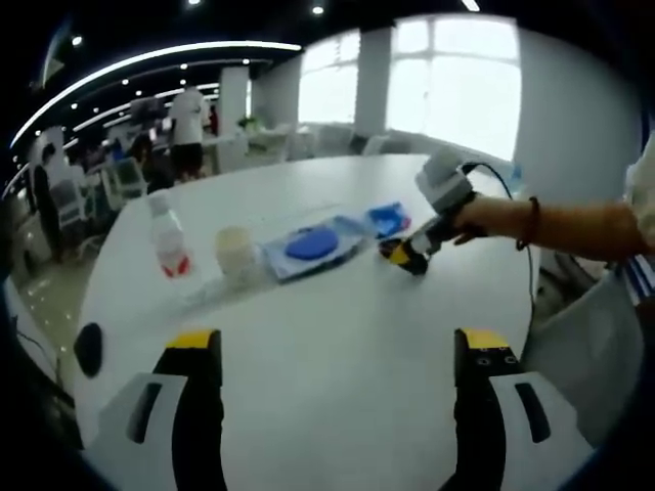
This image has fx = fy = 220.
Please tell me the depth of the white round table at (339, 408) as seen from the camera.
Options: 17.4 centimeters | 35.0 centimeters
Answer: 17.4 centimeters
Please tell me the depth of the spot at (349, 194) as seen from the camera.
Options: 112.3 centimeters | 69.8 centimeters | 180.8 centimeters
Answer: 69.8 centimeters
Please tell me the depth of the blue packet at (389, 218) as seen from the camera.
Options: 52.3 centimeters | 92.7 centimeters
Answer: 52.3 centimeters
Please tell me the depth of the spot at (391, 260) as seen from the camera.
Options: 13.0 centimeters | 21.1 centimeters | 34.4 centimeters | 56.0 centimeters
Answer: 34.4 centimeters
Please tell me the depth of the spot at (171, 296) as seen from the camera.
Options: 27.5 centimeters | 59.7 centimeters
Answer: 27.5 centimeters
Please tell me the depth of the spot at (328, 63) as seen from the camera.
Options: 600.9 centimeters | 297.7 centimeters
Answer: 297.7 centimeters
